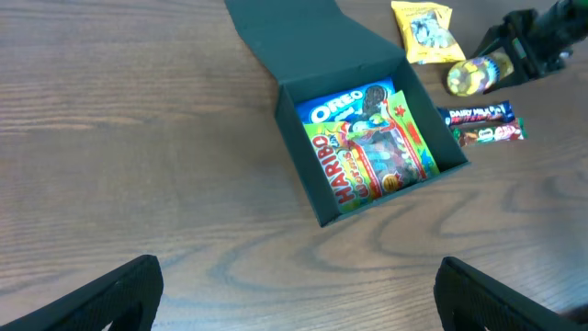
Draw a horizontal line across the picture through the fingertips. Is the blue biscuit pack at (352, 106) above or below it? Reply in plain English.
The blue biscuit pack at (352, 106) appears above the fingertips in the picture.

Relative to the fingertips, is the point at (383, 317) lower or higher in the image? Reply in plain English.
In the image, the point at (383, 317) appears lower than the fingertips.

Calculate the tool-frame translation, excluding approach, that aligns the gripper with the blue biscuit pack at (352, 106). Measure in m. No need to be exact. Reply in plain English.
Go 0.08 m to the right and 0.04 m down.

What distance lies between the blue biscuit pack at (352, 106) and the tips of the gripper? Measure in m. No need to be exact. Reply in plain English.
My estimate: 0.37 m.

